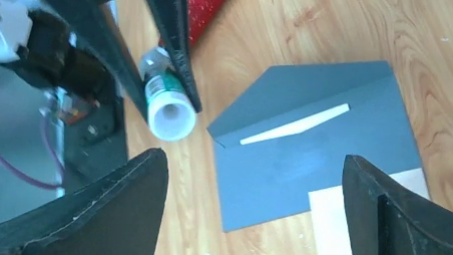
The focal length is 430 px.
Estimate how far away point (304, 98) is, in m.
0.474
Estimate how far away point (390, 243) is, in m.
0.088
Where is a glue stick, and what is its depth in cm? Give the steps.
Location: (172, 116)
Opposite edges: (147, 103), (181, 86)
Apparent span = √((181 − 147)² + (103 − 86)²) = 38 px
True span ≈ 1.7 cm
Distance from the camera = focal length × true span / apparent span = 430 × 1.7 / 38 = 19.2 cm
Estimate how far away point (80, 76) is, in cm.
59.4
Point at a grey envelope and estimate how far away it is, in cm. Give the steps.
Location: (276, 169)
Opposite edges: (216, 157), (404, 109)
Apparent span = √((404 − 216)² + (157 − 109)²) = 194 px
True span ≈ 21.8 cm
Distance from the camera = focal length × true span / apparent span = 430 × 21.8 / 194 = 48.3 cm
